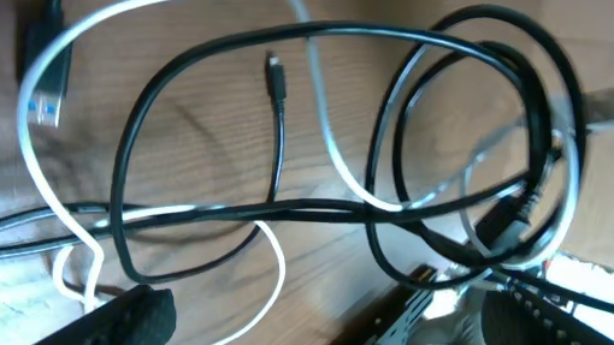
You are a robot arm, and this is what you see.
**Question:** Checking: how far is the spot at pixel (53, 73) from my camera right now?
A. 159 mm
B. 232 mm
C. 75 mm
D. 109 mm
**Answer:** A

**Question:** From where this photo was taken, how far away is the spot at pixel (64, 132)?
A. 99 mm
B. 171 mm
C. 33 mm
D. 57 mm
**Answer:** B

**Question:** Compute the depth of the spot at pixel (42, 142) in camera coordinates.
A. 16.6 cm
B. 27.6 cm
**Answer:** A

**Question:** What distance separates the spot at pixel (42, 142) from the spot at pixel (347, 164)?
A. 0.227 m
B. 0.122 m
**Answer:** A

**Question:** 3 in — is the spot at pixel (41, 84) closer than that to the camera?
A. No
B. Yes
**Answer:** A

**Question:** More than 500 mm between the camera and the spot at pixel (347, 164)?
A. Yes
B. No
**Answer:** B

